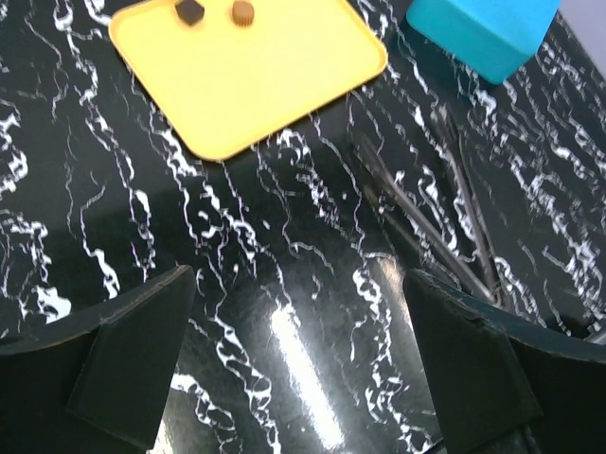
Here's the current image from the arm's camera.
So how far away from us is the point at (80, 255) in this picture in centimetres?
Answer: 36
How much farther into the scene does the point at (356, 164) lie than the point at (470, 379) in centimetres?
Answer: 37
How much distance lies between the point at (205, 318) and the point at (396, 172), point to point in centimetres?
Answer: 29
What depth does the camera see the point at (11, 121) at in centimetres?
Answer: 38
whats closer to the camera the point at (205, 318) or the point at (396, 172)
Answer: point at (205, 318)
